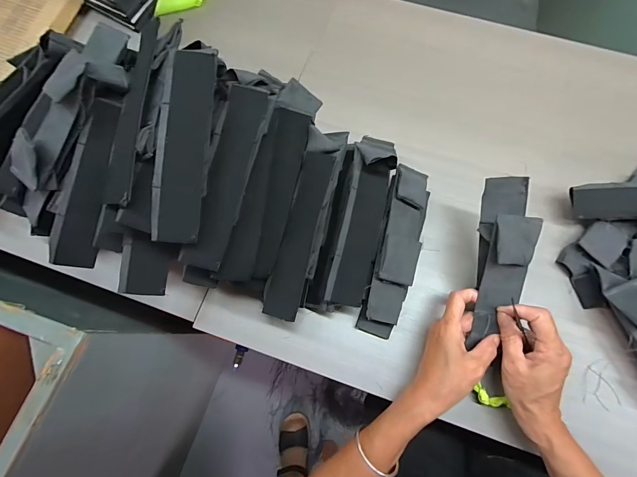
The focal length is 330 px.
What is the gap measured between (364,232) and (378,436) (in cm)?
21.8

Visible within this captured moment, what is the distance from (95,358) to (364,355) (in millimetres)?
369

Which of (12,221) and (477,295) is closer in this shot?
(477,295)

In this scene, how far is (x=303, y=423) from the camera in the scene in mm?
992

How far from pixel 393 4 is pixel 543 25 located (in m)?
1.30

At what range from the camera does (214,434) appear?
1.03 meters

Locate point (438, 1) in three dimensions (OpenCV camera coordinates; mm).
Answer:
(582, -1146, 1581)

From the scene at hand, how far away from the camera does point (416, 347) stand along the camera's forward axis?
0.40m

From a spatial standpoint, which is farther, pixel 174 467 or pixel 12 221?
pixel 174 467

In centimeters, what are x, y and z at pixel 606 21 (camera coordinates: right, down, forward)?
(87.1, -65.8, 98.8)

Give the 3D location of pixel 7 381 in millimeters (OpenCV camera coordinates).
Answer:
(-770, 354, 808)

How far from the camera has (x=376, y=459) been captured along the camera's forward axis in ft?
1.12

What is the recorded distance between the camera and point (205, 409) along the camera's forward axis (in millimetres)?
1043

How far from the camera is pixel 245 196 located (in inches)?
13.20

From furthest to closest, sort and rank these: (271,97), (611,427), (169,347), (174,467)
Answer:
1. (174,467)
2. (169,347)
3. (611,427)
4. (271,97)

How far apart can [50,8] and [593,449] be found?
98.4 cm

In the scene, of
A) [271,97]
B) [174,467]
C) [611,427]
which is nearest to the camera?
[271,97]

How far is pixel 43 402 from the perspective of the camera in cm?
39.5

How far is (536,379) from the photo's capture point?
0.33 metres

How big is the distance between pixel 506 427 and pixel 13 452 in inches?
22.41

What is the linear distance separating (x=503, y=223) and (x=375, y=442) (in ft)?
0.87

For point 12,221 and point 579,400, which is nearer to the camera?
point 579,400

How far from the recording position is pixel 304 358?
1.339 ft
